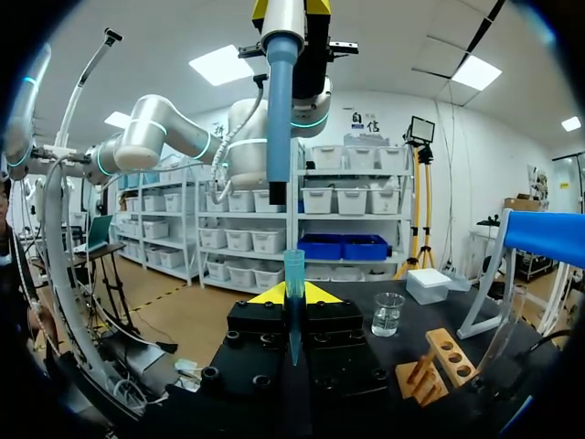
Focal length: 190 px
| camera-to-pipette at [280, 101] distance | 7.6 centimetres |
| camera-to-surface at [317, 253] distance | 175.3 centimetres |
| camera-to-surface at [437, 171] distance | 197.2 centimetres |
